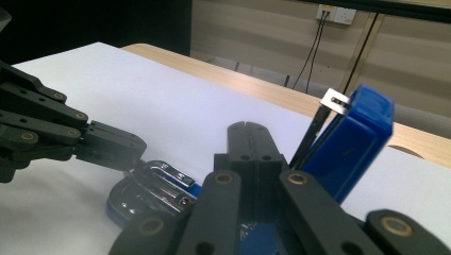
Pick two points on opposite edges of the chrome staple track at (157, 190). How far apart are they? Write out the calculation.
Actual size ≈ 3.7 cm
Endpoints: (141, 199), (186, 175)
Size in the image = sqrt((186 - 141)^2 + (199 - 175)^2) = 51 px
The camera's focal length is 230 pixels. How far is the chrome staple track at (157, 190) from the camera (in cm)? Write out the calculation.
Distance = focal length * actual size / size in the image = 230 * 3.7 / 51 = 16.7 cm
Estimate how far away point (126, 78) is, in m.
0.347
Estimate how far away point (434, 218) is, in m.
0.186
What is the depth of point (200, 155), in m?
0.227
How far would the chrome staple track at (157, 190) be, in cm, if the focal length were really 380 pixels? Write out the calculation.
Distance = focal length * actual size / size in the image = 380 * 3.7 / 51 = 27.6 cm
